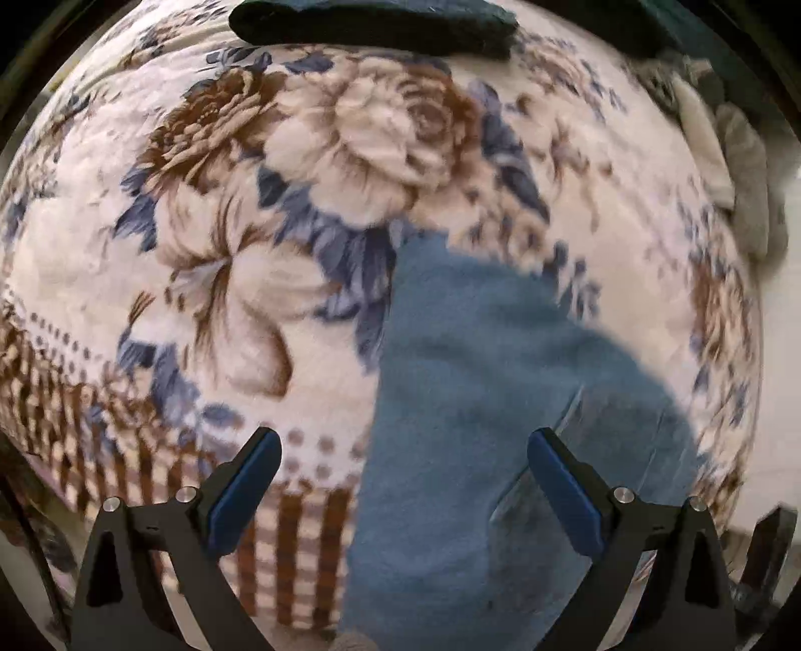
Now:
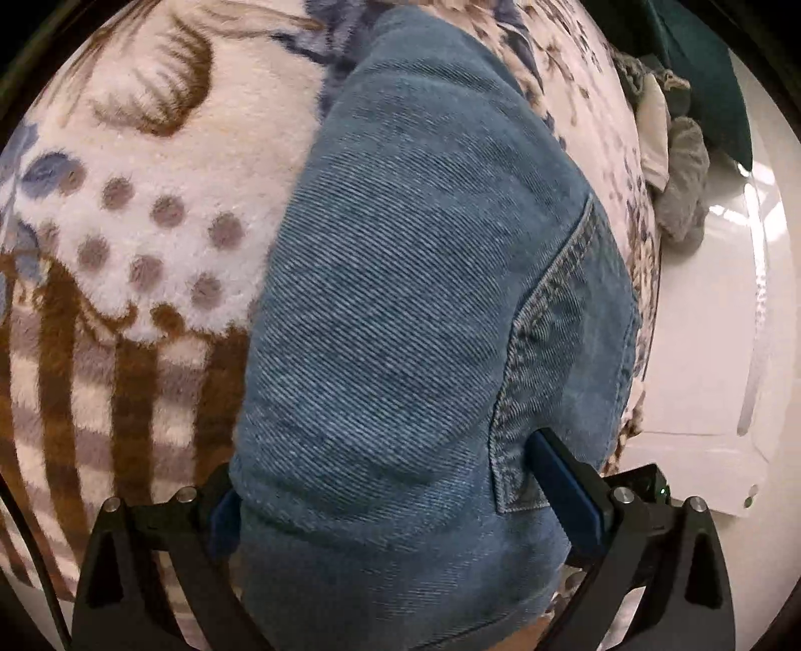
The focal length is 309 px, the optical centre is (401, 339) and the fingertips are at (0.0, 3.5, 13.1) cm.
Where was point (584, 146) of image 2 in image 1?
[616, 240]
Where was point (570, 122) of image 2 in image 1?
[590, 228]
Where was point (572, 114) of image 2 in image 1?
[592, 216]
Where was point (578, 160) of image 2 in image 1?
[606, 270]
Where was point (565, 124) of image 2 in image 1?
[584, 237]
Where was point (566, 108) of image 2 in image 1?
[584, 213]
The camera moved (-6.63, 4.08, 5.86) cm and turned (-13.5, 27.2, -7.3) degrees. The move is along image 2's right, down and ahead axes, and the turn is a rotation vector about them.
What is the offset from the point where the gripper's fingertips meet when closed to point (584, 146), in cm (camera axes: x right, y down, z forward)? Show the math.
Same point in image 1: (616, 240)
Lens distortion: too large to triangulate
Depth ≈ 17.9 cm
Right of the camera ≈ 14.8 cm
Down from the camera ≈ -15.5 cm
Offset = (right, down, depth) − fingertips = (14.8, -15.5, 17.9) − (0.0, 3.5, 13.1) = (14.8, -19.0, 4.8) cm
Between the fingers? no
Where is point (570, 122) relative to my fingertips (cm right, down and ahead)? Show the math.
Same point in image 1: (590, 228)
Lens distortion: too large to triangulate
Depth ≈ 16.3 cm
Right of the camera ≈ 12.8 cm
Down from the camera ≈ -16.4 cm
Offset = (right, down, depth) − fingertips = (12.8, -16.4, 16.3) − (0.0, 3.5, 13.1) = (12.8, -19.9, 3.2) cm
Between the fingers? no
